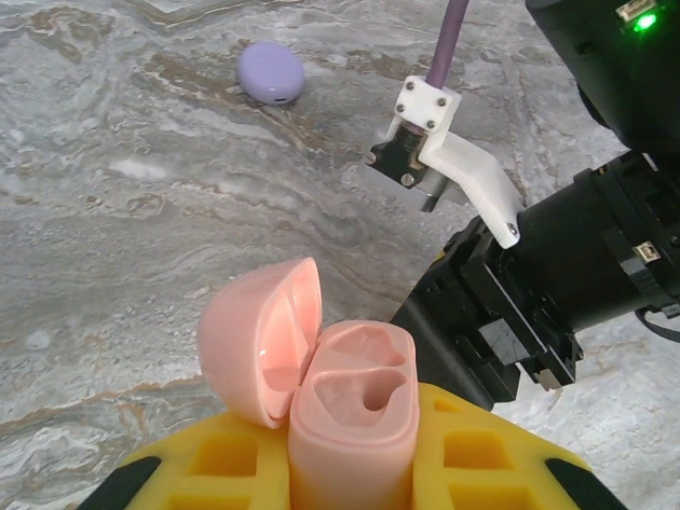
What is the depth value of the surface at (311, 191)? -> 30.2 centimeters
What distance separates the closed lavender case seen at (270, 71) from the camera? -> 30.6 centimeters
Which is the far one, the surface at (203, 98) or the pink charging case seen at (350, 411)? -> the surface at (203, 98)
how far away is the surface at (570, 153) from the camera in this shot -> 40.0 centimeters
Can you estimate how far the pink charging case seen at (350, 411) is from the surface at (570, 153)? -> 41.5 centimeters
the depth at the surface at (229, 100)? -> 30.9 centimeters
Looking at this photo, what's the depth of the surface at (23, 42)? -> 27.9 centimeters
